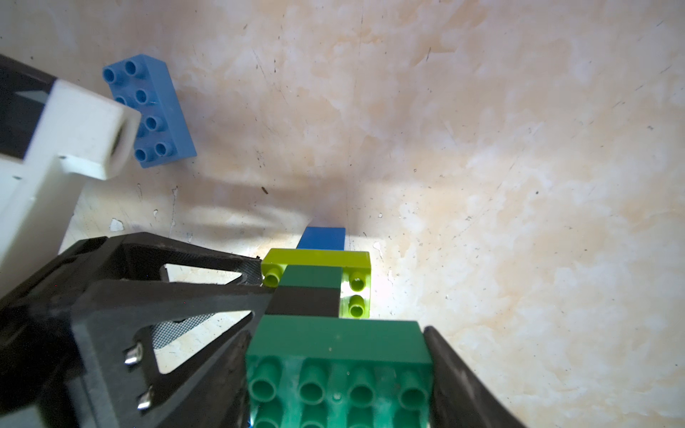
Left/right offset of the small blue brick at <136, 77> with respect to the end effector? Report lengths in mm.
Probably 131 mm left.
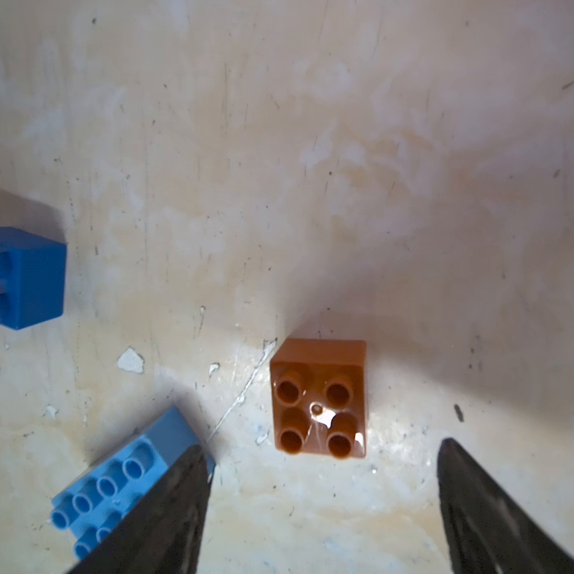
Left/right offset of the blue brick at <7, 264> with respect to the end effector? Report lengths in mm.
Probably 120 mm left.
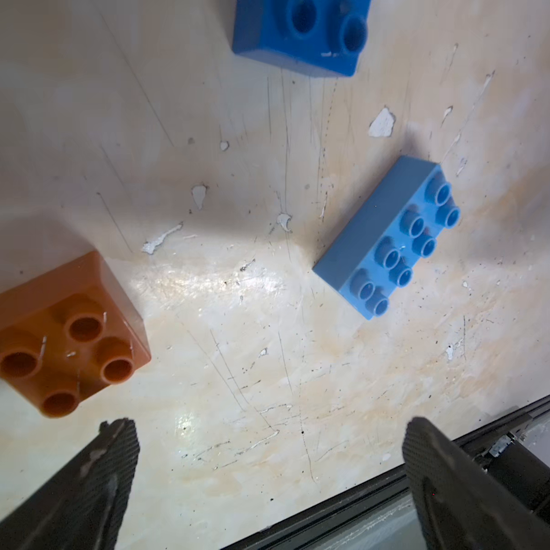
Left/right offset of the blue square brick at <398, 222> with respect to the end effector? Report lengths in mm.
Probably 55 mm right.
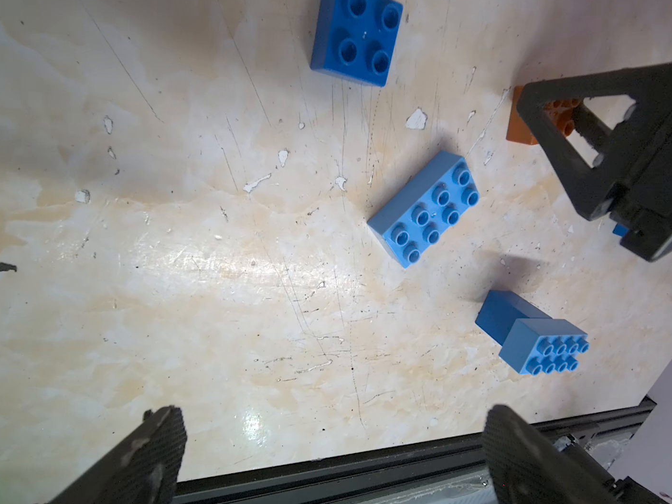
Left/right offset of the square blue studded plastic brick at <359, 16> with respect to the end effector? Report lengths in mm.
Probably 12 mm right.
